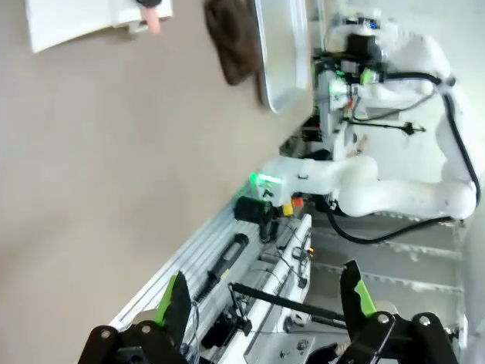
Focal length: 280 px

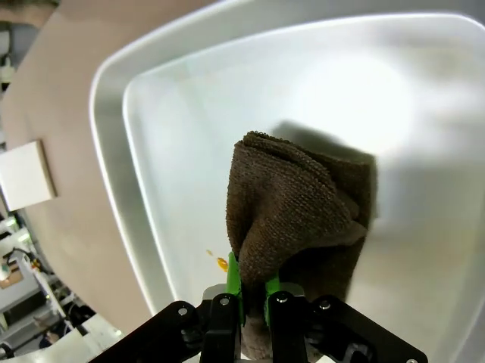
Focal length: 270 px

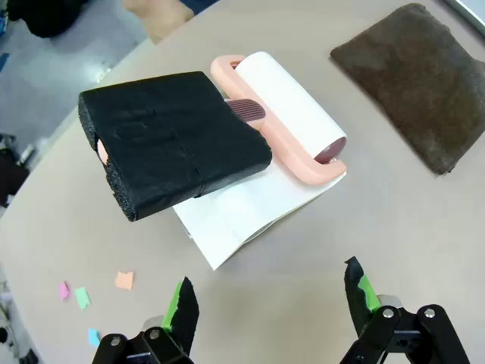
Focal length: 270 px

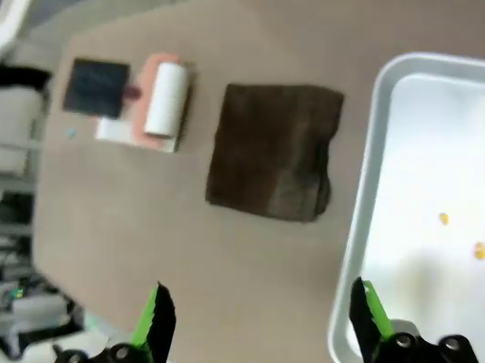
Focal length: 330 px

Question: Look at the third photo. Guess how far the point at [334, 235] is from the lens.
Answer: 22.9 cm

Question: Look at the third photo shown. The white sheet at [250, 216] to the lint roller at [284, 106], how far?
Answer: 9.1 cm

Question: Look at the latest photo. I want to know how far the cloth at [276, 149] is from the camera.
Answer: 39.4 cm

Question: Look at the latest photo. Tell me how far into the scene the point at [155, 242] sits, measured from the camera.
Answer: 49.9 cm

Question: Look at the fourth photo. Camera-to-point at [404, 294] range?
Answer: 30.9 cm

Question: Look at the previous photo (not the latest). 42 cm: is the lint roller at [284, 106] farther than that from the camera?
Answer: Nope

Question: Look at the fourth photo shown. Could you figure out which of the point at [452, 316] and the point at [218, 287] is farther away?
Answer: The point at [218, 287]

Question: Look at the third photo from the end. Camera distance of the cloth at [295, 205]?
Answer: 10.8 cm

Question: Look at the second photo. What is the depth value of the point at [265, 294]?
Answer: 11.3 cm

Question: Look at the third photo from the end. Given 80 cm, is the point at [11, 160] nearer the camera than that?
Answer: Yep

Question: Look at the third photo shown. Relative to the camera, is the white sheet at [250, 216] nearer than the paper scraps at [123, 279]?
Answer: Yep

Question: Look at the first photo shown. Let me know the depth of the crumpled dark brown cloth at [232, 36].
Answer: 43.3 cm

